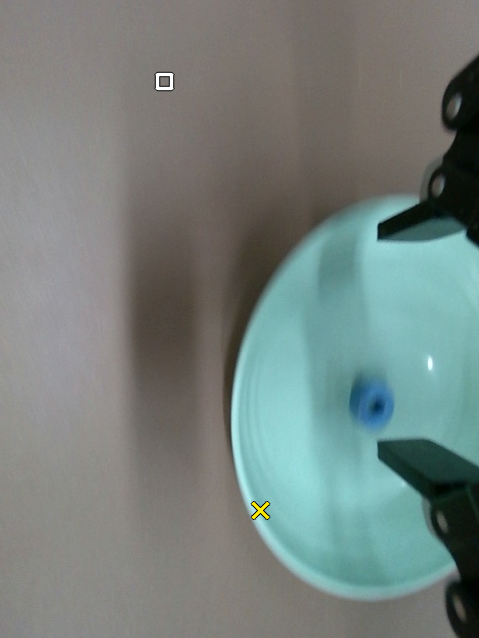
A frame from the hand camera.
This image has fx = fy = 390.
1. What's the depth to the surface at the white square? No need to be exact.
17 cm
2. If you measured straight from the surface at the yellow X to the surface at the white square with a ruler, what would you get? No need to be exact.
19 cm
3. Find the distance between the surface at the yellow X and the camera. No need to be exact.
17 cm
